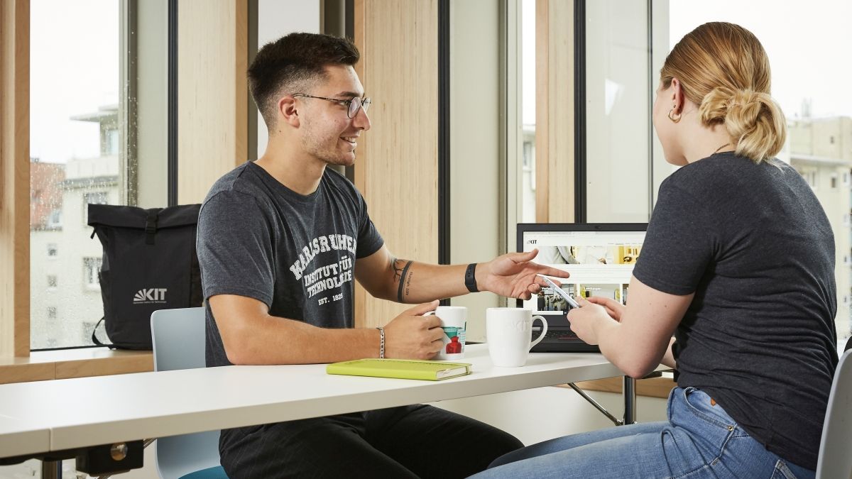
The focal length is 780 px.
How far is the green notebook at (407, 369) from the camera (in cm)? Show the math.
Opposite edges: (326, 366), (471, 372)
True size ≈ 24.5 cm
Apparent size = √((471 − 326)² + (372 − 366)²) = 145 px
Distance from the camera = focal length × true size / apparent size = 780 × 24.5 / 145 = 131.8 cm
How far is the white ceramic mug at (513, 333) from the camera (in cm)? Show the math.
Opposite edges: (486, 330), (547, 330)
True size ≈ 11.6 cm
Apparent size = 547 − 486 = 61 px
Distance from the camera = focal length × true size / apparent size = 780 × 11.6 / 61 = 148.3 cm
